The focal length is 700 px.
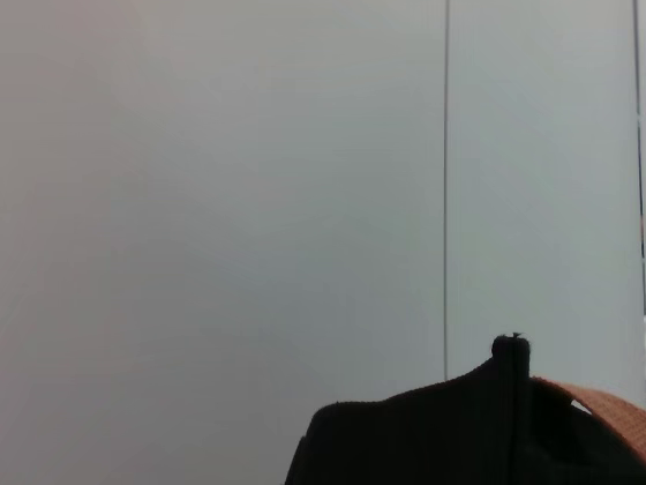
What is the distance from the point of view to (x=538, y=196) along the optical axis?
0.758 meters

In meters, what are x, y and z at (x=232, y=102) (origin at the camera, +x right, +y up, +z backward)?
(-0.064, 0.099, -0.494)

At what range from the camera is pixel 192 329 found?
472 mm

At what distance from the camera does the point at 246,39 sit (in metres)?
0.500

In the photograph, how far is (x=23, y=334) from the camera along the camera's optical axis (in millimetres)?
404

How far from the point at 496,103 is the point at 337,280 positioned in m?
0.275

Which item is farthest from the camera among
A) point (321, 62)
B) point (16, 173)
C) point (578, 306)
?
point (578, 306)

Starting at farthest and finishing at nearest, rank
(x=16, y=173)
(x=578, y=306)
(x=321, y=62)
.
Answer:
(x=578, y=306) > (x=321, y=62) > (x=16, y=173)

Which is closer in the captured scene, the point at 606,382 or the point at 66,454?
the point at 66,454

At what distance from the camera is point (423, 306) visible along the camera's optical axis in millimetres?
630

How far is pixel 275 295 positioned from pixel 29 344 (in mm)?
174

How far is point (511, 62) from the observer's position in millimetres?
718

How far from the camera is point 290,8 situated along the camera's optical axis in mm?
523

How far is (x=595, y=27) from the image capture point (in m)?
0.834

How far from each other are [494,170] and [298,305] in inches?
11.16

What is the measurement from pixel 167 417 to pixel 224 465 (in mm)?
58

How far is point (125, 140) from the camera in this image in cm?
44.4

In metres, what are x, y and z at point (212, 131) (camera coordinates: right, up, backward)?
(-0.076, 0.077, -0.484)

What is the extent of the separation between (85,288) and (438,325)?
333 mm

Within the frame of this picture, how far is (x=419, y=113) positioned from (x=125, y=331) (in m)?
0.327

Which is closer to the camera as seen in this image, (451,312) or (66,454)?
(66,454)

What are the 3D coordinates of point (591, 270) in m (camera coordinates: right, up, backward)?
(0.315, -0.033, -0.832)
